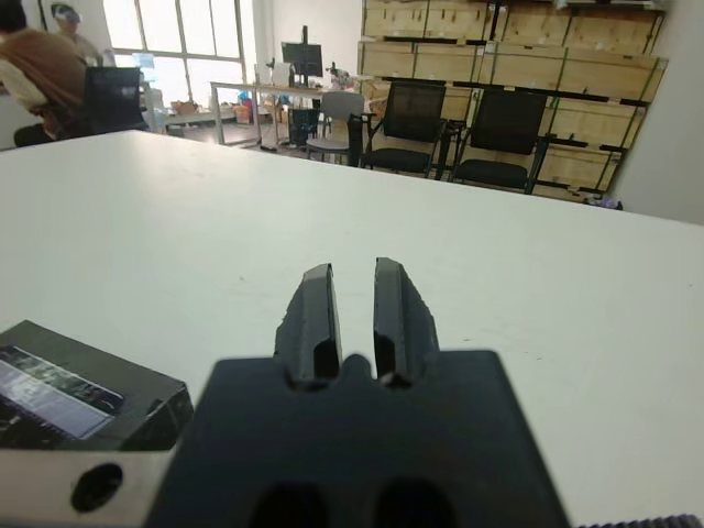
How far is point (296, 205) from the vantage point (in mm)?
474

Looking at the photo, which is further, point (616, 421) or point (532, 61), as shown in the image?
point (532, 61)

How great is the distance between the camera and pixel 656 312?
286 millimetres

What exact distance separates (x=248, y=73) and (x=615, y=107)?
4.346 meters

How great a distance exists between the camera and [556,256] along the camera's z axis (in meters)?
0.379

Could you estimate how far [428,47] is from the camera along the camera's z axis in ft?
9.596

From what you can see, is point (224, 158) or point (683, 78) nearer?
point (224, 158)

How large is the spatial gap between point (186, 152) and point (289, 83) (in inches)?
145.80

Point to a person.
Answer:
(39, 66)

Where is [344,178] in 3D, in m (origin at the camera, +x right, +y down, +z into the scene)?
(-0.036, -0.200, 0.630)

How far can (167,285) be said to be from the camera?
0.869ft

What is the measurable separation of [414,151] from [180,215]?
2943 millimetres

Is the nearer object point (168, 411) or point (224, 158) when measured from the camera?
point (168, 411)

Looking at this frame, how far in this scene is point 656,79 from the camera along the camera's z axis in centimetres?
237.8

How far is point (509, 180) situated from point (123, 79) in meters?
2.812

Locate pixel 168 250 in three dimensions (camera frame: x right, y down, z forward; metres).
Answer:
(-0.190, -0.031, 0.318)

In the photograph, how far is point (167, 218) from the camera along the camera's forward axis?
1.280 ft

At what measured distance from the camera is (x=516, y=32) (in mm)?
2764
